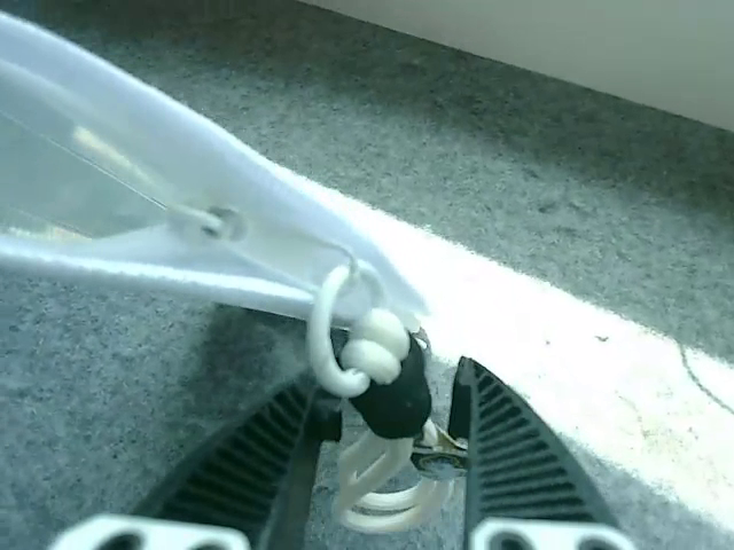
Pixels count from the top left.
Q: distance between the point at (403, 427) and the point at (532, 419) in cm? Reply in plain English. Between the point at (403, 427) and the point at (532, 419), the distance is 3.1 cm.
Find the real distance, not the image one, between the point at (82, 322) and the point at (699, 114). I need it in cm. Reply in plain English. As the crow flies, the point at (82, 322) to the point at (699, 114) is 42.4 cm.
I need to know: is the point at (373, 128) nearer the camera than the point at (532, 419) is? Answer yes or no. no
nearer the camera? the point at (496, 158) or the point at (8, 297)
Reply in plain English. The point at (496, 158) and the point at (8, 297) differ in depth, and the closer of them is the point at (8, 297).
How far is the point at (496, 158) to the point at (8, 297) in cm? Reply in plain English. The point at (496, 158) and the point at (8, 297) sit about 31.1 cm from each other.
